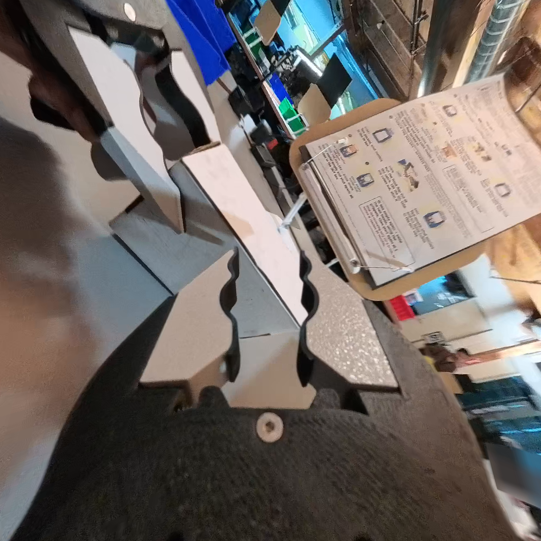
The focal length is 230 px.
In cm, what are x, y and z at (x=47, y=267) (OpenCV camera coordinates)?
(-15.1, -0.2, 15.4)

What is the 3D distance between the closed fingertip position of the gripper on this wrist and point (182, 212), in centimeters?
6.4

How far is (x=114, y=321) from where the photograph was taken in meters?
0.17

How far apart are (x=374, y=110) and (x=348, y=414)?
0.53 metres

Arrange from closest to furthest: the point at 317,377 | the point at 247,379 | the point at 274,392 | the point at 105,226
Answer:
the point at 317,377 → the point at 105,226 → the point at 247,379 → the point at 274,392

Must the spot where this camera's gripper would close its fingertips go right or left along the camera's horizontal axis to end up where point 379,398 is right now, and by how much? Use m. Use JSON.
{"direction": "right", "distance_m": 0.029}

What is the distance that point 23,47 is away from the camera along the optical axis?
0.13 meters

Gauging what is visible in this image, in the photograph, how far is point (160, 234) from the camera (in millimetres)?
175

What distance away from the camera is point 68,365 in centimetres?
14.0

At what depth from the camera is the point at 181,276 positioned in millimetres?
197

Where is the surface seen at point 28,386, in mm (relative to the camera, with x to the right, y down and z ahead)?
(-132, 63, 123)

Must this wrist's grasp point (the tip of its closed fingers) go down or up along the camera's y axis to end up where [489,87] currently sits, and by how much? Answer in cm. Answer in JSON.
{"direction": "up", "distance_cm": 35.0}

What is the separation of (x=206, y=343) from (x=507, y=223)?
0.54 metres

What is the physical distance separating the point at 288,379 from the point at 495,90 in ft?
2.23

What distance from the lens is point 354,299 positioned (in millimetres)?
92

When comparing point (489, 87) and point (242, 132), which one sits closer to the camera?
point (489, 87)

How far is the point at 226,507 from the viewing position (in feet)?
0.13

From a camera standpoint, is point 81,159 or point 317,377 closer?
point 317,377

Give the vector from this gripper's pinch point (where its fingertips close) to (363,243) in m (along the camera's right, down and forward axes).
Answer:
(0.156, -0.031, 0.229)

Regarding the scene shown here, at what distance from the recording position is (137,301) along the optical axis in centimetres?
19.4

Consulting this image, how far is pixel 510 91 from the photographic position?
125.17 inches

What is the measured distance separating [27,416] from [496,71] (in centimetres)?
524.3

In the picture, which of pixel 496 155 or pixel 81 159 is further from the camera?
pixel 496 155

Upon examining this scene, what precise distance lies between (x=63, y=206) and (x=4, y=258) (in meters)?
0.06

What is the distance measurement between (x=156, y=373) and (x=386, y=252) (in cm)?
38.9

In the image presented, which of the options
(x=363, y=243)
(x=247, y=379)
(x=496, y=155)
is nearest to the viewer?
(x=247, y=379)

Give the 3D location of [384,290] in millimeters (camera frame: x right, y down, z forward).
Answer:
(188, 33, 375)
